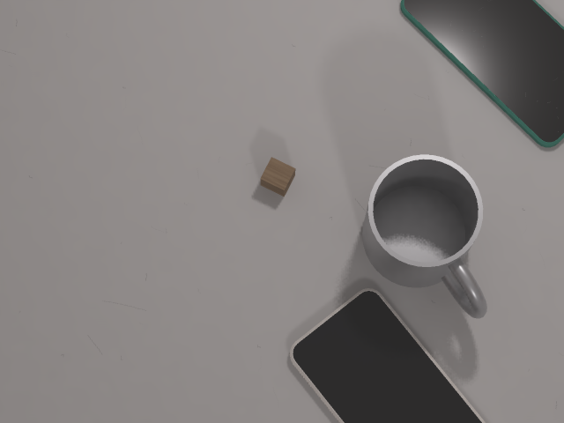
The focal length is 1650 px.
<question>If I'm looking through this camera, how far away is the spot at (558, 203)?</question>
<answer>110.2 centimetres</answer>
<question>I'd like to know the distance between the mug at (426, 227) and the block at (278, 176).</question>
<answer>10.4 centimetres</answer>
<question>So how far is the spot at (558, 203) from the spot at (225, 270)?</question>
<answer>22.7 centimetres</answer>
<question>How far does the mug at (426, 227) lie from the point of view of this shot?</question>
<answer>109.4 centimetres</answer>
